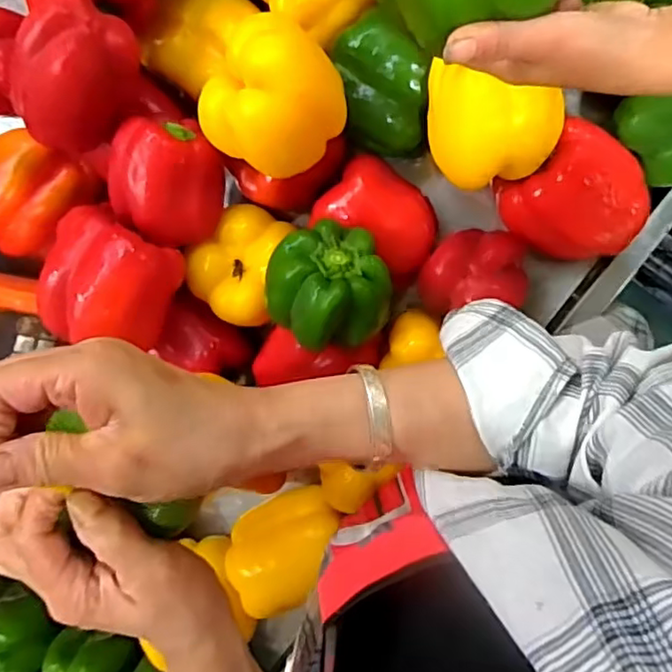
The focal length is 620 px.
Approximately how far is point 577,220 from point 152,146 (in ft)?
0.988

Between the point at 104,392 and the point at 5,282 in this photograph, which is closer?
the point at 104,392

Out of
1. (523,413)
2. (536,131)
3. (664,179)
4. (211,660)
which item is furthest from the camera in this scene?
(664,179)

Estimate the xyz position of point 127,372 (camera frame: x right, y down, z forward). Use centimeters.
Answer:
(-8.5, 1.4, 26.2)

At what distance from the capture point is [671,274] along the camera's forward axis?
2.876ft

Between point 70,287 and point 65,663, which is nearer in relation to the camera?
point 70,287

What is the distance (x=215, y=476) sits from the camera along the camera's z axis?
27.1 cm

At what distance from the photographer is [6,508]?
31.9cm

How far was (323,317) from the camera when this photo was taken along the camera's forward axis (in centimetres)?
40.2

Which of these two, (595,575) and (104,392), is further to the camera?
(104,392)

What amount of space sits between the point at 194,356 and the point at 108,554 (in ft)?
0.708

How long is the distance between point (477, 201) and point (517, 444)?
0.881ft

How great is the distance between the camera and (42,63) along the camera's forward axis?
1.285 ft

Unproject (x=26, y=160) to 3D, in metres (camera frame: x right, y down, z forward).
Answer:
(-0.241, -0.140, 0.493)

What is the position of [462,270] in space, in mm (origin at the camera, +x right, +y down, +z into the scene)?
(93, -49, 444)

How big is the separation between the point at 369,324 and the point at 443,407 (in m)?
0.132

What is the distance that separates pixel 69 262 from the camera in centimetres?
42.5

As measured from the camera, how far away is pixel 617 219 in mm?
425

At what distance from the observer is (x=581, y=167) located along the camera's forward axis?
16.55 inches

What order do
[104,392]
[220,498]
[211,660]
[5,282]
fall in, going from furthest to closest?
[220,498], [5,282], [211,660], [104,392]

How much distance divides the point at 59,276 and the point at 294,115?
7.50 inches

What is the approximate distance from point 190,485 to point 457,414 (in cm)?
12.9

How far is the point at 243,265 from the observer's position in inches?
18.66
